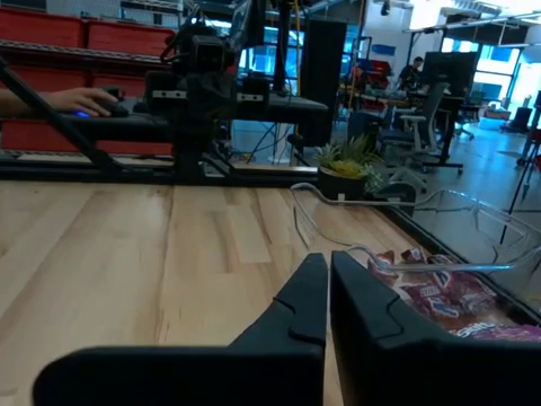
1. Depth of point x=464, y=281 from the viewer? Use a full sentence.
The photo places point x=464, y=281 at a depth of 0.431 m.
2. Determine whether point x=68, y=131 or point x=419, y=46 is closer to the camera. Use a full sentence.
Between point x=68, y=131 and point x=419, y=46, the one closer to the camera is point x=68, y=131.
3. Need depth of point x=82, y=68 from the camera. Use a full sentence.
Point x=82, y=68 appears at a camera distance of 2.548 m.
